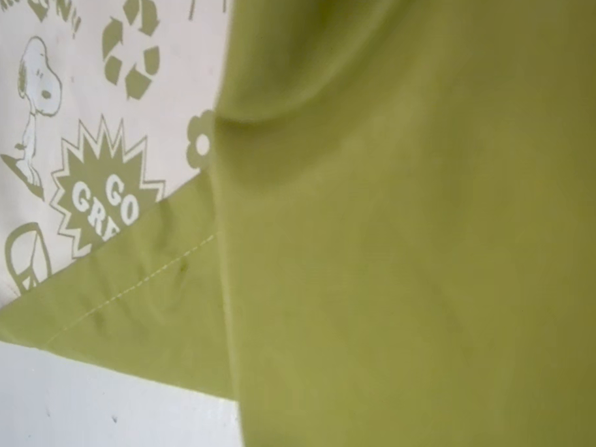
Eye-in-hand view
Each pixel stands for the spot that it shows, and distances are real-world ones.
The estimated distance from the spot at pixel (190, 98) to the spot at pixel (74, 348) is 10.2 centimetres.
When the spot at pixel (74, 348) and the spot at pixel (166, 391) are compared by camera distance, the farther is the spot at pixel (74, 348).
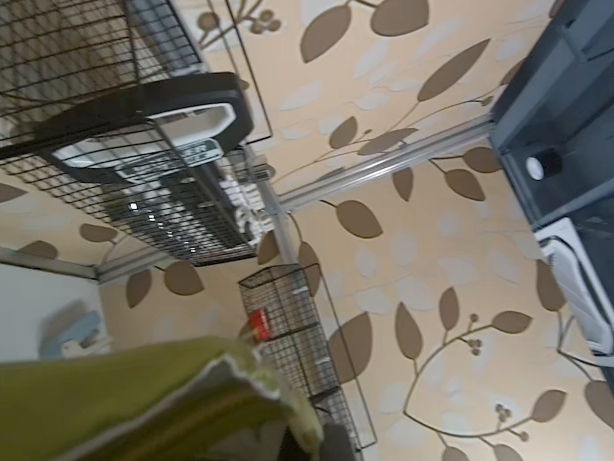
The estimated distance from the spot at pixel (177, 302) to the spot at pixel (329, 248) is 36.1 centimetres.
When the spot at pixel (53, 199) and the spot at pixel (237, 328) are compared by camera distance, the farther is the spot at pixel (237, 328).
